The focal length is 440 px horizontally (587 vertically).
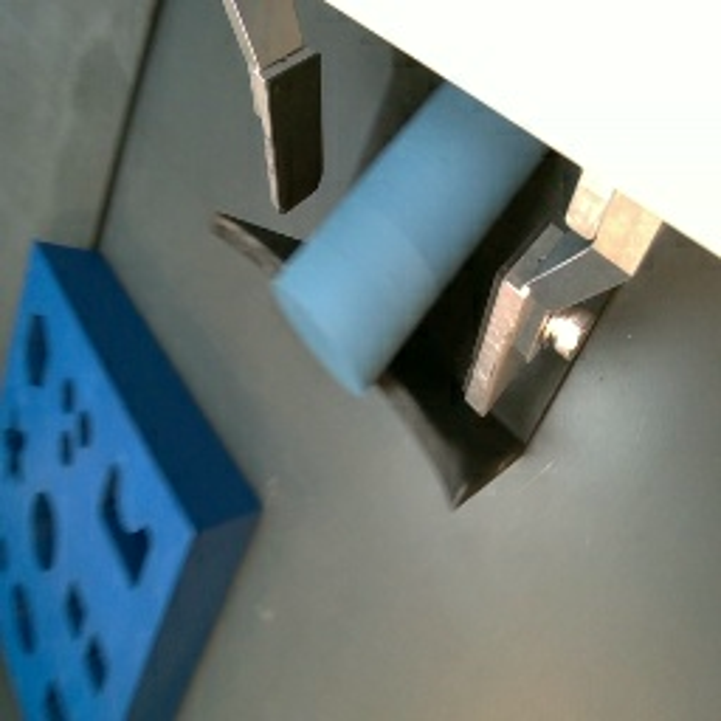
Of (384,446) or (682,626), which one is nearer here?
(682,626)

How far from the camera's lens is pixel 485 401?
0.13 m

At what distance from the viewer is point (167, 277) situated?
0.31 metres

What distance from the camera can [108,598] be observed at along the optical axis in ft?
0.86

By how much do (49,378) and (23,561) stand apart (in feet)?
0.37

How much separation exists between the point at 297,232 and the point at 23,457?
25.6 cm

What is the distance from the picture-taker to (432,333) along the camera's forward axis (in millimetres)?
194

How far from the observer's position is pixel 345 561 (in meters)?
0.23

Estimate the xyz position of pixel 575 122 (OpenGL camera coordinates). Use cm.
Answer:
(3.6, 2.9, -7.0)

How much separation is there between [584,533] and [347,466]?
109 mm

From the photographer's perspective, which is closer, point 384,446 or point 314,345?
point 314,345

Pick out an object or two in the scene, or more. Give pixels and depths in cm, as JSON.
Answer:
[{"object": "peg", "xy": [468, 452], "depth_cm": 13.3}]

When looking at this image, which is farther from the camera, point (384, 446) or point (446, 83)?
point (384, 446)

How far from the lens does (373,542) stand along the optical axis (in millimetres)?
219

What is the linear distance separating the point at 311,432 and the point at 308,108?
132mm

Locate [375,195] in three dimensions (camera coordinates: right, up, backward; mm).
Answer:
(8, 40, -140)

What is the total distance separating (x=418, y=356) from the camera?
0.18 metres

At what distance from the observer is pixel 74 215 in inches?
13.62
